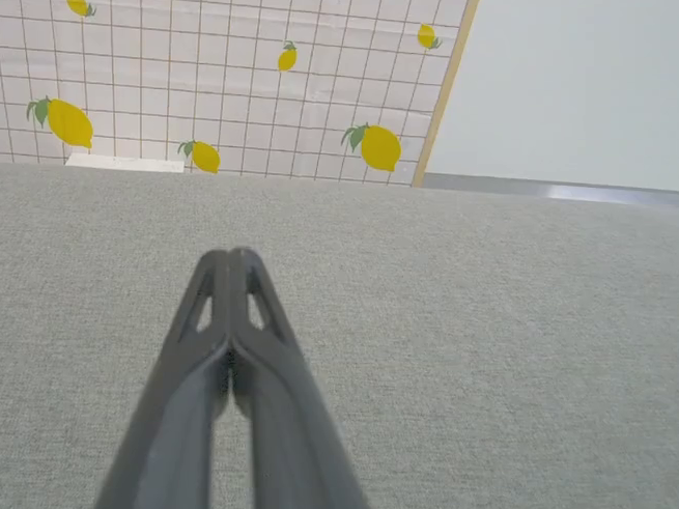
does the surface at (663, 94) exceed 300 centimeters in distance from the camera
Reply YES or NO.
NO
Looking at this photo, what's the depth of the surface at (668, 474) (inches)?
11.2
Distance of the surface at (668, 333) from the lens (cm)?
38.0
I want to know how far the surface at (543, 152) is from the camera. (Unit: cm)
129.9
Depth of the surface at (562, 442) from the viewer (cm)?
28.2
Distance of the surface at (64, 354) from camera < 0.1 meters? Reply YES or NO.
NO
